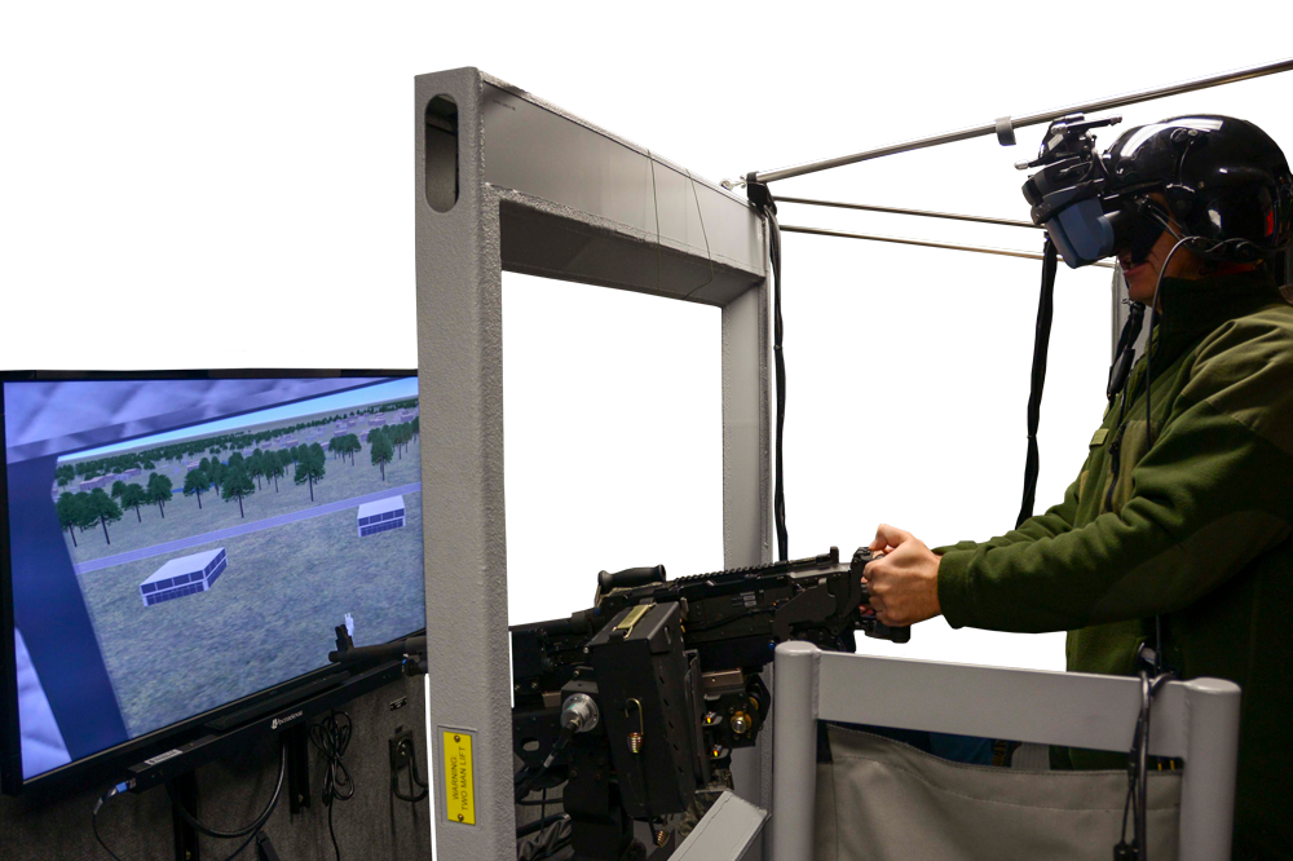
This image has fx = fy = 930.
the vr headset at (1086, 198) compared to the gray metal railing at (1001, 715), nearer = gray metal railing
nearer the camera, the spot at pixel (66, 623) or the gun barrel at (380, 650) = gun barrel at (380, 650)
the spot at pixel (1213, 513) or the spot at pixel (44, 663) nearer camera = spot at pixel (1213, 513)
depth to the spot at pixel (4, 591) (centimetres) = 198
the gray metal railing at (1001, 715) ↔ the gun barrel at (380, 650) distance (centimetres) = 102
